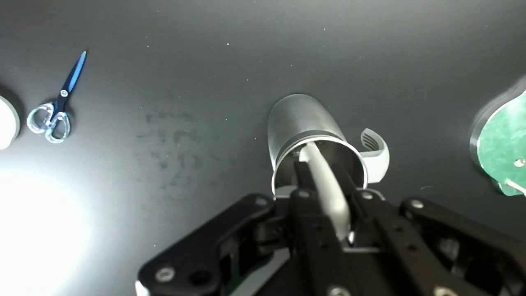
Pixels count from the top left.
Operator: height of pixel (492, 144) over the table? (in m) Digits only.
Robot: 0.020
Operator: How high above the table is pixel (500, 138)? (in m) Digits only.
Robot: 0.020
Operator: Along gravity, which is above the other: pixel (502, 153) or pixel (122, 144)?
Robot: pixel (502, 153)
